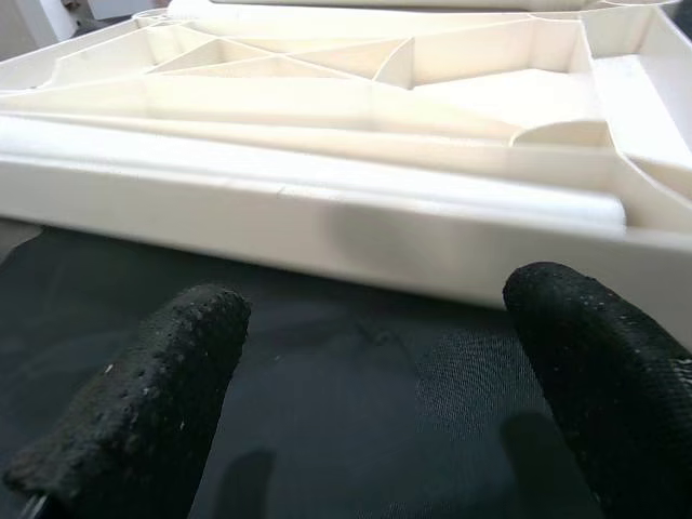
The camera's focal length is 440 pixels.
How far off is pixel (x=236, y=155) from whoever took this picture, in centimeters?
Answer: ~15.9 centimeters
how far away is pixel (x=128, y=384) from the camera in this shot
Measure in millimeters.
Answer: ~61 millimeters
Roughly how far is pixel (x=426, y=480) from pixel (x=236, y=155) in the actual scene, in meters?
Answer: ~0.122 meters
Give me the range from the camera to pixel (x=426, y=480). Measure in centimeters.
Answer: ~11.6 centimeters
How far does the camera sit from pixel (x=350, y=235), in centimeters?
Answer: ~14.5 centimeters
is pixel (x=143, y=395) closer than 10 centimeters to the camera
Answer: Yes
